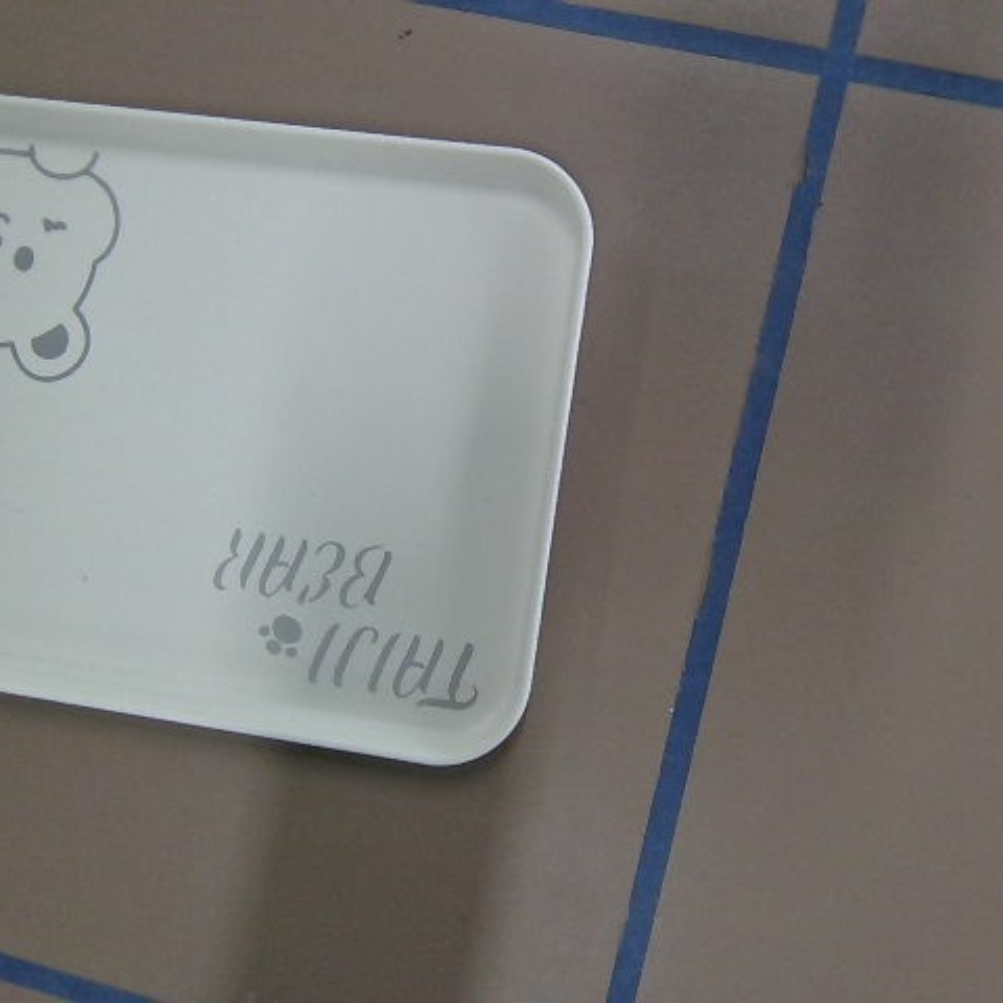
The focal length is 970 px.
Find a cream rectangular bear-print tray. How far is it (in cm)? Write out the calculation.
Pixel: (216, 385)
Opposite edges: (168, 717), (230, 123)
Size in pixels = √((230 - 168)² + (717 - 123)²) = 597 px
Actual size ≈ 22.5 cm
Distance = focal length · actual size / size in pixels = 970 · 22.5 / 597 = 36.6 cm
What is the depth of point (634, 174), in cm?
35.5
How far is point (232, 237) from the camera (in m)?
0.368
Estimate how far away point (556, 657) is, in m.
0.352
